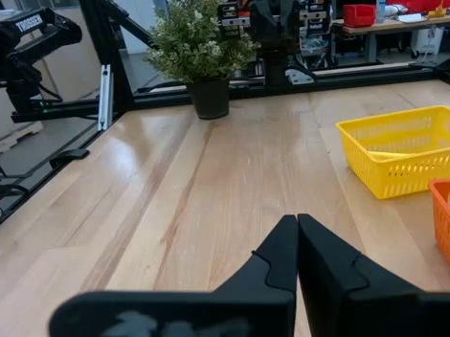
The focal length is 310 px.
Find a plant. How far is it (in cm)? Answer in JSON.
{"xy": [193, 57], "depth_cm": 51.8}
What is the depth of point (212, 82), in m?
0.562
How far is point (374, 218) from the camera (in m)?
0.315
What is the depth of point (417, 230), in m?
0.295
